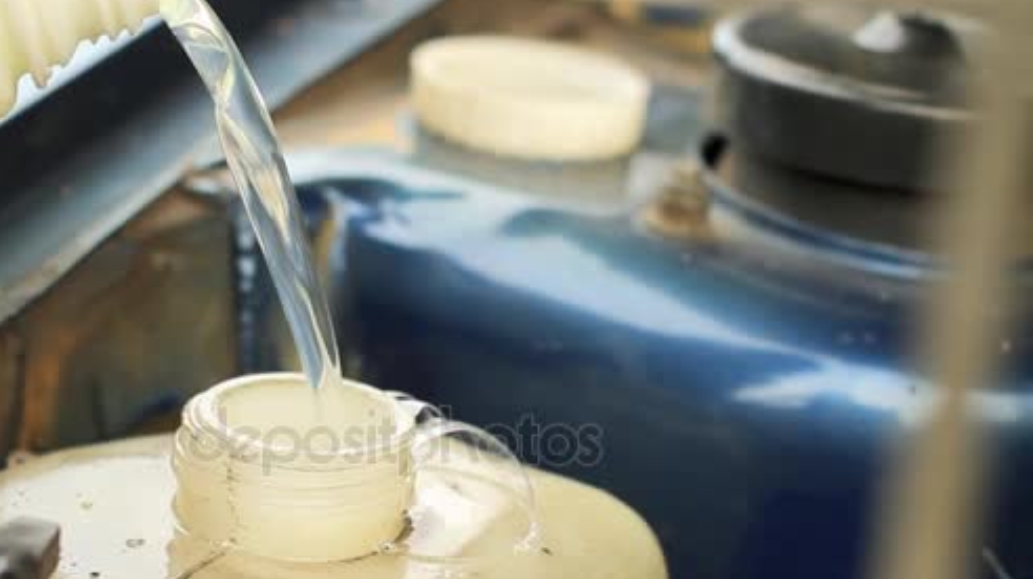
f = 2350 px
Relative to the camera, the white plastic lid sits at a depth of 628 mm.
The depth of the threaded bottle neck near (x=294, y=468) is 424 mm.
From where the picture was taken, the surface at (x=538, y=13) is about 786 mm away.
